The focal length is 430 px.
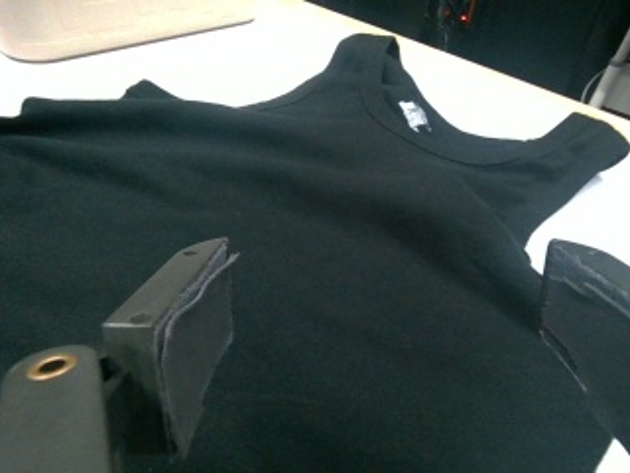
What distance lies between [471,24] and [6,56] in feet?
6.155

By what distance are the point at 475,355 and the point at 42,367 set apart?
6.11 inches

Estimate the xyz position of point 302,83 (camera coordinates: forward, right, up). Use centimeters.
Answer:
(35.2, -1.0, 12.5)

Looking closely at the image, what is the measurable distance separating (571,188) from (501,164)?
4.8 cm

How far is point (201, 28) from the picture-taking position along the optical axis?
438 mm

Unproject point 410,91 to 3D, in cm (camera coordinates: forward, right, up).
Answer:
(33.1, 7.6, 11.4)

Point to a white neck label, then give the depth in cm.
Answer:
[416, 113], 31.6 cm

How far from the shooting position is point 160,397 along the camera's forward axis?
68 millimetres

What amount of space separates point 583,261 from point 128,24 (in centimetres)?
42.0

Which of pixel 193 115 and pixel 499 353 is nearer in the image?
pixel 499 353

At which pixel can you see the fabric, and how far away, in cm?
(278,198), 24.5 cm

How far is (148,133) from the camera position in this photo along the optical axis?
11.43 inches

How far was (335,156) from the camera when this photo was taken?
0.276 metres

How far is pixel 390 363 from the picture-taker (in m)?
0.170

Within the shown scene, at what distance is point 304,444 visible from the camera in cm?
14.6

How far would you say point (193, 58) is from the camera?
39.3 cm

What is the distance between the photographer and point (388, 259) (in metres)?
0.212

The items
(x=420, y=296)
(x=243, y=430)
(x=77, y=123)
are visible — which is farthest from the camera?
(x=77, y=123)

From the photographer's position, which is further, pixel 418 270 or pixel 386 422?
pixel 418 270
